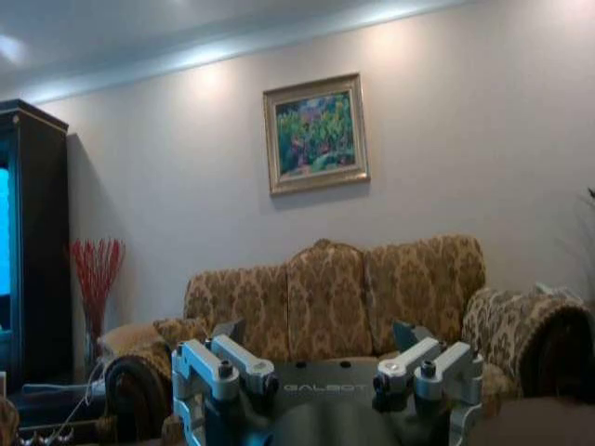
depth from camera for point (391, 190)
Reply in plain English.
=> About 7.6 ft.
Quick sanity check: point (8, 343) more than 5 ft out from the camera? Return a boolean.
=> true
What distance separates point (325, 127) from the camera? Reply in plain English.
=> Roughly 7.9 ft from the viewpoint.
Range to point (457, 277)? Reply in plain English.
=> Point (457, 277) sits about 6.2 ft away.
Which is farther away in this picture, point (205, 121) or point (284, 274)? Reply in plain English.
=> I'd go with point (205, 121).
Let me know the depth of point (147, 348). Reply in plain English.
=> Roughly 5.2 ft from the viewpoint.
